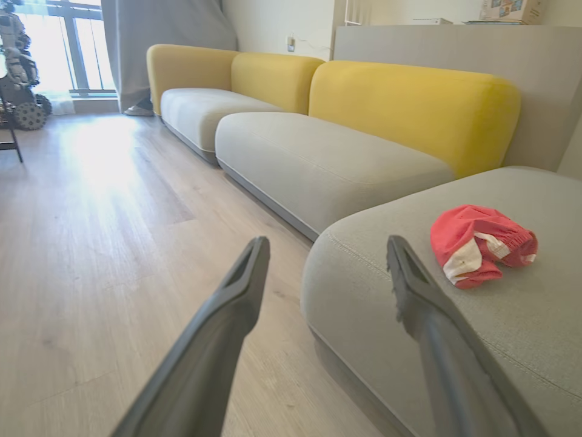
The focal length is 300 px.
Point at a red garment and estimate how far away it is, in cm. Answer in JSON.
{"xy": [479, 238], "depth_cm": 43.1}
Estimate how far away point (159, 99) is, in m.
2.326
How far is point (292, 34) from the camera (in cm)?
221.8
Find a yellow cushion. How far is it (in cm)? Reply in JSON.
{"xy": [444, 111], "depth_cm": 115.9}
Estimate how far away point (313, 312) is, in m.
0.617
